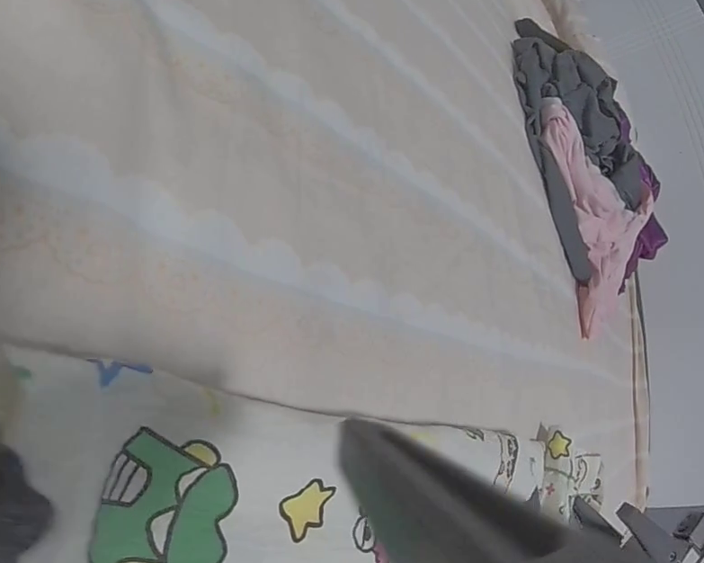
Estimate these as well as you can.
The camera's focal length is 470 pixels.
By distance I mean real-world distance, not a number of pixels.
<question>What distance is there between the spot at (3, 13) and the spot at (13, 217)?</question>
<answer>5.9 cm</answer>
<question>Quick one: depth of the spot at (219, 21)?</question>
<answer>15.5 cm</answer>
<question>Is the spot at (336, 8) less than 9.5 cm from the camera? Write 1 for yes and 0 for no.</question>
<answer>0</answer>
